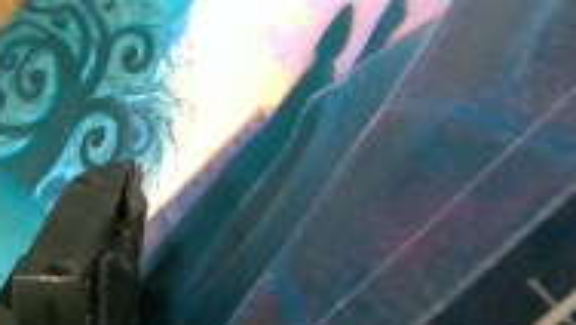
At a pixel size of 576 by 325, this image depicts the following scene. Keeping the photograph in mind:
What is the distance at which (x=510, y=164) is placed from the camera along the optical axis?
0.222 ft

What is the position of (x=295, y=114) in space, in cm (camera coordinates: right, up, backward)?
(0.1, 0.7, -10.3)

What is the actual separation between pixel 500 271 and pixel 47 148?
130 mm

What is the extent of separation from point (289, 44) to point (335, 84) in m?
0.019

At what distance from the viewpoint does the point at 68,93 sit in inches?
6.51

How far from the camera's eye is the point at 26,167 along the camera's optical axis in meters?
0.167

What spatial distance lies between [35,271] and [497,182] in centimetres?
5.0

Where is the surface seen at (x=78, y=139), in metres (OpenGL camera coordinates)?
(-0.051, 0.006, -0.158)

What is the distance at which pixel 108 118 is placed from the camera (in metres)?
0.153

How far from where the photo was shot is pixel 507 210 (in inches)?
2.56

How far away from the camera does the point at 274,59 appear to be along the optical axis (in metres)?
0.116

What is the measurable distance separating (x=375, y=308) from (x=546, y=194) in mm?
20

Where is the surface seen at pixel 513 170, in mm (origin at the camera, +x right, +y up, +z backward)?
(22, -1, -67)

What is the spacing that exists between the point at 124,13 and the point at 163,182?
0.182 ft

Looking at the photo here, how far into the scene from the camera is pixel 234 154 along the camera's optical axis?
0.112 m

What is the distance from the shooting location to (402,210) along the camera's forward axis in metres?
0.075

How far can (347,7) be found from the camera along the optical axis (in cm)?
10.6

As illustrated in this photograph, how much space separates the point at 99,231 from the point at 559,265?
0.169 ft
